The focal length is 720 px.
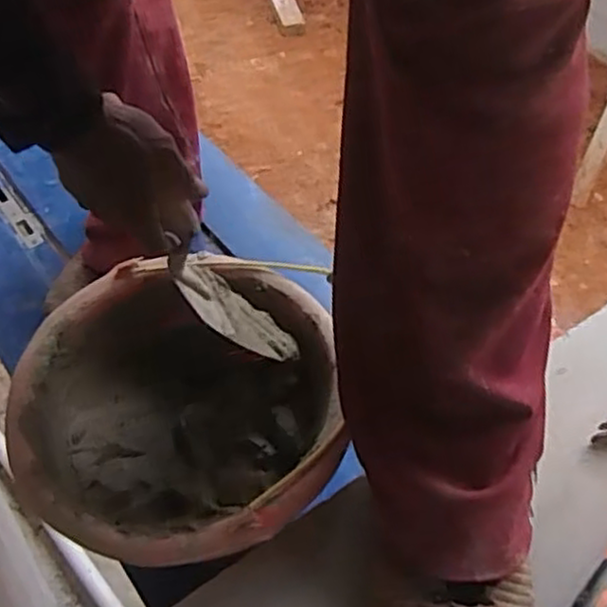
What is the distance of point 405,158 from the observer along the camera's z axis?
0.437 metres

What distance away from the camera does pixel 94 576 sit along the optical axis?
6.115 ft

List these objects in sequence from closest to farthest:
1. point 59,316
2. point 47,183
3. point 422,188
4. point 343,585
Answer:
point 422,188 → point 343,585 → point 59,316 → point 47,183

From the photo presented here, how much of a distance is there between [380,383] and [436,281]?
101mm

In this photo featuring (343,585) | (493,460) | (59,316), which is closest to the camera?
(493,460)

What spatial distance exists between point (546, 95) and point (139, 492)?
46.9 cm

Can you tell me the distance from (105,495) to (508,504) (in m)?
0.324

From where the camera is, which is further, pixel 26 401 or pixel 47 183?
pixel 47 183

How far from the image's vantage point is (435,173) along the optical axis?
1.365 ft

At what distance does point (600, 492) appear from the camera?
59.4cm

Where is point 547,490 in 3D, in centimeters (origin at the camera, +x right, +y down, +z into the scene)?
(18.9, 14.7, 59.0)

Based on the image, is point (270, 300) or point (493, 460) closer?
point (493, 460)

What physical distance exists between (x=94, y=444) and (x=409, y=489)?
30.1cm

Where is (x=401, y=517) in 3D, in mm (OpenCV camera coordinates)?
(67, 150, 516)

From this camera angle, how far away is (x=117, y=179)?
517 millimetres

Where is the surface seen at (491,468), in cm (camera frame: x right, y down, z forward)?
(12.3, 10.9, 49.4)

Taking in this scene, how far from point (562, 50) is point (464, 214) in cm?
9.9

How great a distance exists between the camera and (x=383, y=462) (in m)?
0.528

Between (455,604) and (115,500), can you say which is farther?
(115,500)

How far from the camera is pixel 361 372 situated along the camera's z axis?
21.18 inches

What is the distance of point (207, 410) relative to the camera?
0.705 m

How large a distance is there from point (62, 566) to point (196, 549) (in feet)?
5.526

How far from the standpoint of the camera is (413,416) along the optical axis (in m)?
0.515
